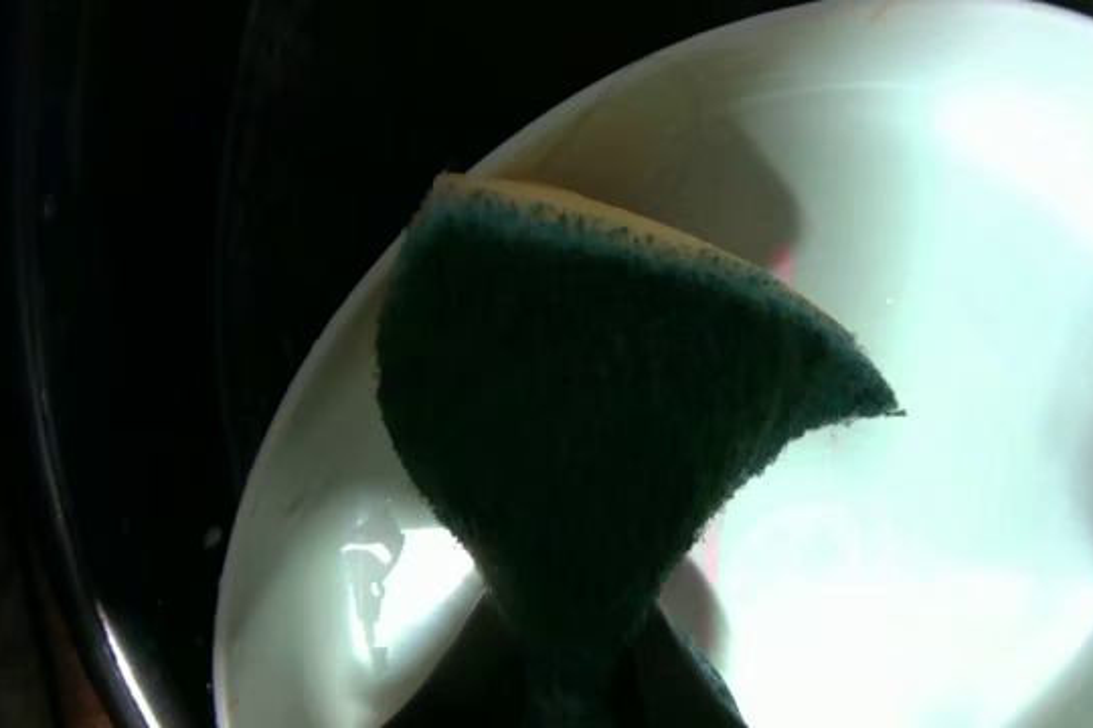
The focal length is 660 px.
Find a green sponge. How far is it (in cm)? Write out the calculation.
Position in the image: (610, 367)
Edge pixels: (398, 259), (695, 535)
Size in the image = √((695 − 398)² + (535 − 259)²) = 405 px
Physical size ≈ 4.4 cm
Distance = focal length × physical size ÷ size in the image = 660 × 4.4 ÷ 405 = 7.2 cm
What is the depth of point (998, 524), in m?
0.130
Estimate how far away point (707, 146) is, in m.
0.093
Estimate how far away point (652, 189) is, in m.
0.093
